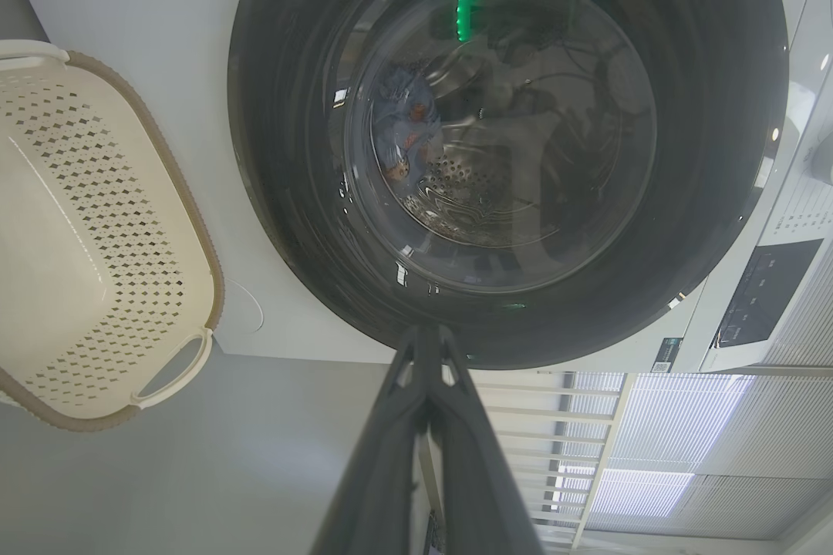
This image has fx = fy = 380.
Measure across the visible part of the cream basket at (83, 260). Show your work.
Real size ≈ 30.2 cm
Opposite edges: (83, 55), (83, 430)
Size in the image = 430 − 55 = 375 px
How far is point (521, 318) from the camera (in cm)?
42.1
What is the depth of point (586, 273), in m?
0.398
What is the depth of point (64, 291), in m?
0.393
